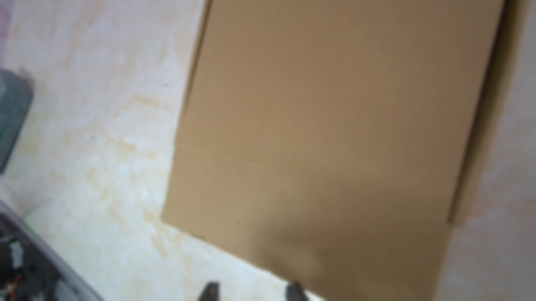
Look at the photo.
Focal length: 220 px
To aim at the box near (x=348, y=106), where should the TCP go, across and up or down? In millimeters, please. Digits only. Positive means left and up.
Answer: [-48, +64]
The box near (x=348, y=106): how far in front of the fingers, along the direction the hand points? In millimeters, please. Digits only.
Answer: 45
